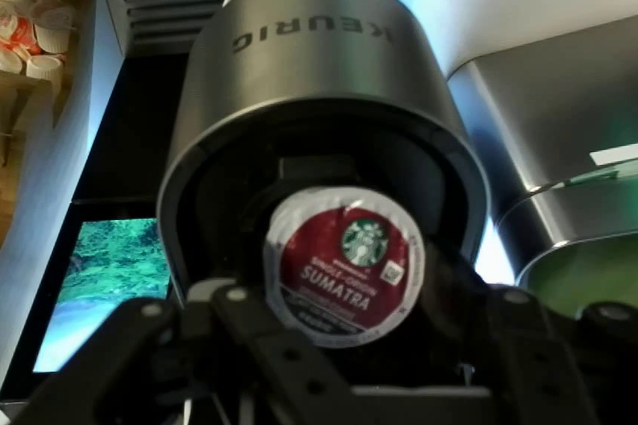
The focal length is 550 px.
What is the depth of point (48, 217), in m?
0.38
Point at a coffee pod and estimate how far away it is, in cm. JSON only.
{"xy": [345, 268], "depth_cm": 15.1}
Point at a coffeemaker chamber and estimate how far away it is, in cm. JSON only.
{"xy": [419, 179], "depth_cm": 18.2}
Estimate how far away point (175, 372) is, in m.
0.12
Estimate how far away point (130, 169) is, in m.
0.32
